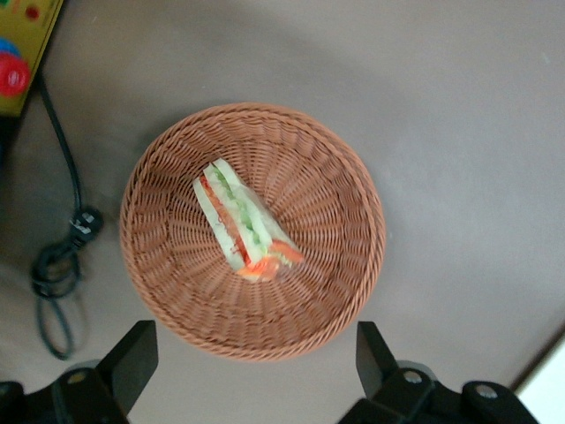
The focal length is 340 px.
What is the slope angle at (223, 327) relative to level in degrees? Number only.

60

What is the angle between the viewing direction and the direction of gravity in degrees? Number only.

11

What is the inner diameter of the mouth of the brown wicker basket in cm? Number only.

27.2

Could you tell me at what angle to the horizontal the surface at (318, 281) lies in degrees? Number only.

7

